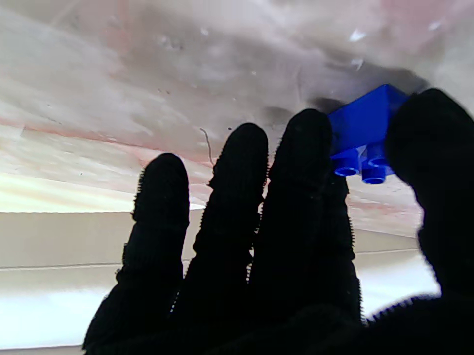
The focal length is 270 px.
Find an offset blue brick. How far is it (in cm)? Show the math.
Position in the image: (360, 120)
Edge pixels: (354, 174), (371, 92)
Apparent size = √((371 − 354)² + (174 − 92)²) = 84 px
Real size ≈ 3.1 cm
Depth = focal length × real size ÷ apparent size = 270 × 3.1 ÷ 84 = 10.0 cm
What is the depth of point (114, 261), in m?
0.297
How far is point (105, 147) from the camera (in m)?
0.184
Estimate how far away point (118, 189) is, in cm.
30.2
